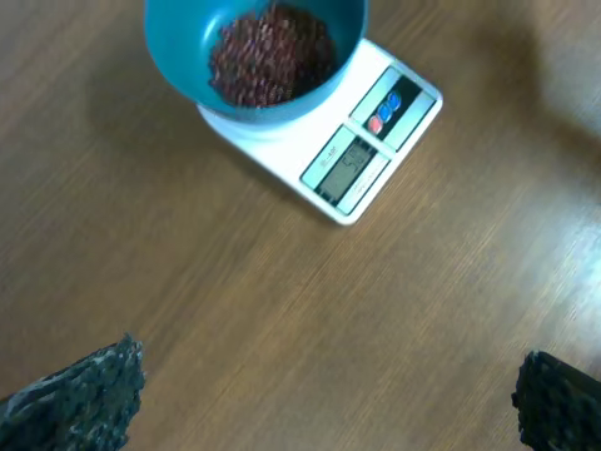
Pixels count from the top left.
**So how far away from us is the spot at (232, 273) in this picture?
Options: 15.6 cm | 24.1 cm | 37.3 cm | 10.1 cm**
37.3 cm

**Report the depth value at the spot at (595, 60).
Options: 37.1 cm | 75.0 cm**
37.1 cm

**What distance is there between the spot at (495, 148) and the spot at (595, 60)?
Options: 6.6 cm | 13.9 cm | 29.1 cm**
13.9 cm

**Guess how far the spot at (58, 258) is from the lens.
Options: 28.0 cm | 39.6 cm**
39.6 cm

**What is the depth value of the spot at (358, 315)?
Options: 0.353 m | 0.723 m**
0.353 m

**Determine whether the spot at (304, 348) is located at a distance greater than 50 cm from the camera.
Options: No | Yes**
No

